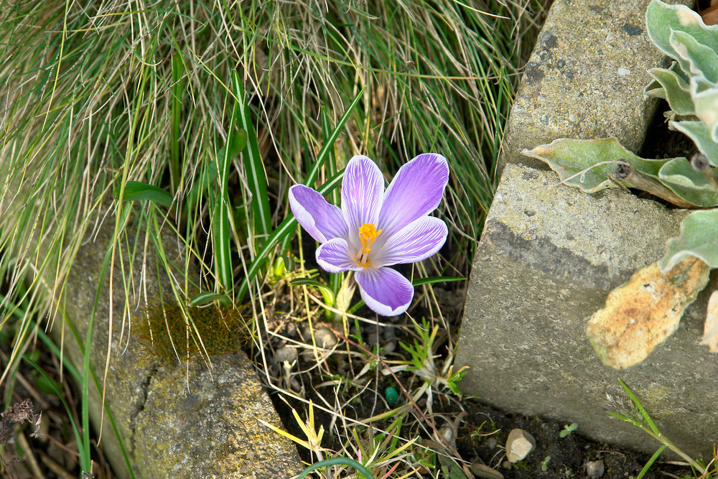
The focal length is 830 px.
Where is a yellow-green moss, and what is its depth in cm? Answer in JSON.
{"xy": [189, 331], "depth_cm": 38.1}
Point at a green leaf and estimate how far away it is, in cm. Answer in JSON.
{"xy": [322, 190], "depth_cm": 36.4}
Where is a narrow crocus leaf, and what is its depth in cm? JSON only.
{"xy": [253, 166], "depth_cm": 37.5}
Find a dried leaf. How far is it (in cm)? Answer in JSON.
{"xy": [645, 312], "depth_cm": 31.9}
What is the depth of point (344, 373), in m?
0.408
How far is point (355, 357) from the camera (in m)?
0.415
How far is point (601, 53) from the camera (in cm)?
36.8
